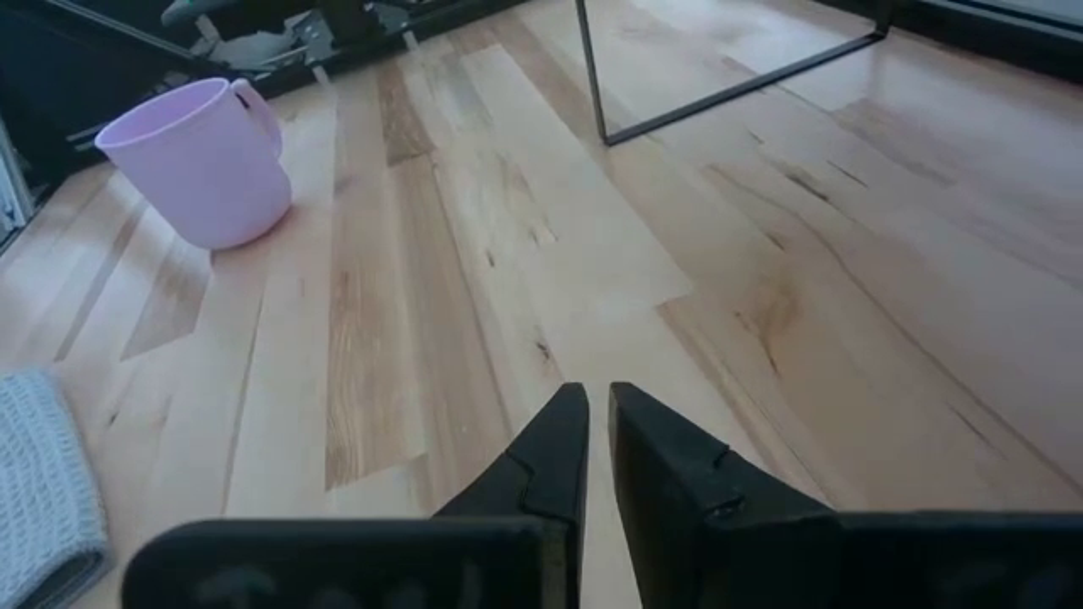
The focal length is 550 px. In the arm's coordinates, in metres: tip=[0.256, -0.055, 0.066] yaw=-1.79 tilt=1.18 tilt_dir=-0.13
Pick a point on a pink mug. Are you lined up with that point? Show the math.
Pink mug: at (193, 144)
Where the gripper would land, going straight down: (639, 569)
Gap right in the picture ≈ -0.233 m
Gap up in the picture ≈ 0.241 m
Picture right, in the arm's axes = (cos(yaw), sin(yaw)) = (cos(-1.79), sin(-1.79)) = (-0.217, -0.976)
Picture up, in the arm's axes = (-sin(yaw), cos(yaw)) = (0.976, -0.217)
Move = gap right * picture right + gap up * picture up = -0.233 * (-0.217, -0.976) + 0.241 * (0.976, -0.217) = (0.286, 0.175) m
New position = tip + move = (0.256, -0.055) + (0.286, 0.175) = (0.542, 0.120) m
Length of the move = sqrt(0.286^2 + 0.175^2) = 0.335 m
Lined up (within 0.02 m)? 0.335 >= 0.02, so no
